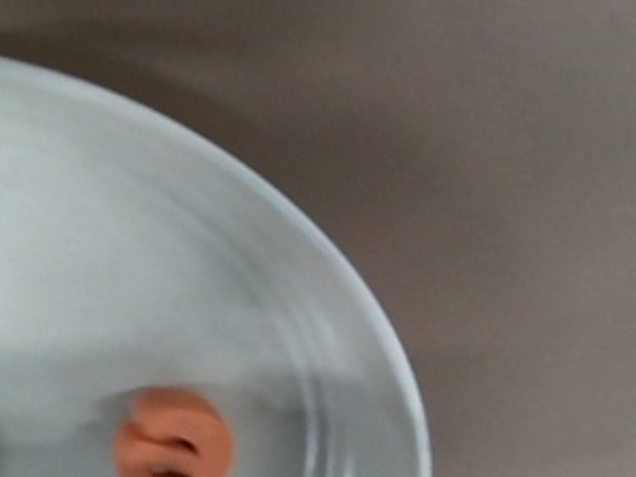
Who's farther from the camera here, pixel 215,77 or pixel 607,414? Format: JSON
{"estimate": "pixel 607,414"}
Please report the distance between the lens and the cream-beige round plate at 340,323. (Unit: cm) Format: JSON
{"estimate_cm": 16.1}
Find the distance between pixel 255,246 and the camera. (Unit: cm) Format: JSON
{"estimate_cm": 15.7}
